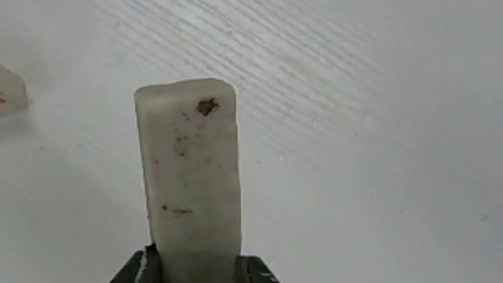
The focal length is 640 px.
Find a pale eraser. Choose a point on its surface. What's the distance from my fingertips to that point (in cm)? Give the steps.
Where the fingertips would meet: pixel (196, 267), depth ~ 14.9 cm
Pale eraser: pixel (186, 119), depth ~ 13.0 cm
Ahead = object depth - fingertip depth = 13.0 - 14.9 = -1.9 cm
Right of the fingertips ~ -0.2 cm
Down from the fingertips ~ -3.3 cm
Straight-line distance = sqrt(ahead**2 + right**2 + down**2) = sqrt((-1.9)**2 + (-0.2)**2 + (-3.3)**2) = 3.8 cm
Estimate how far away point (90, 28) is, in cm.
33.0
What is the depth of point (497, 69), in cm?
29.4
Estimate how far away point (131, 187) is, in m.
0.314
